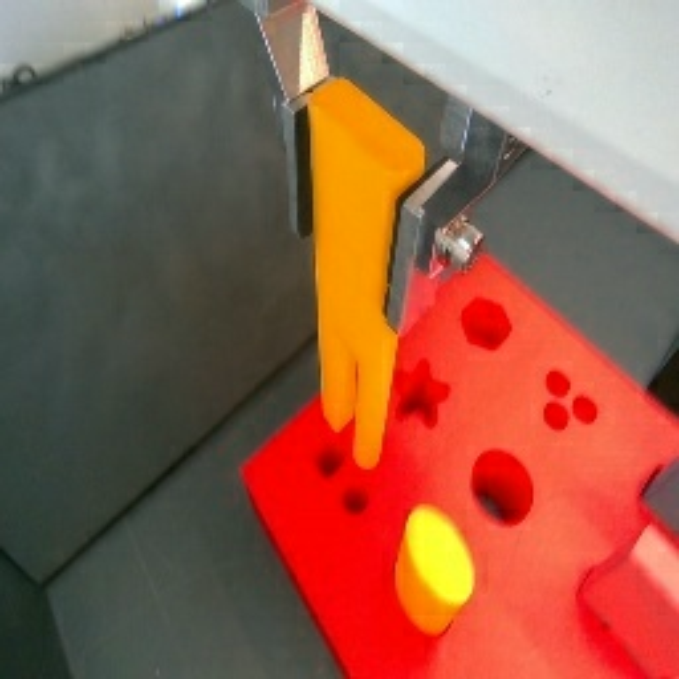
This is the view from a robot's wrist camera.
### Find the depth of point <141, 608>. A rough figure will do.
Roughly 27 cm.

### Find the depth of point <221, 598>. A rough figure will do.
Roughly 27 cm.

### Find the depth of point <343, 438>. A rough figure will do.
Roughly 27 cm.

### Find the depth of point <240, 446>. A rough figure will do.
Roughly 32 cm.

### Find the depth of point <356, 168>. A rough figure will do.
Roughly 12 cm.

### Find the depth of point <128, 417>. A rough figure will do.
Roughly 29 cm.

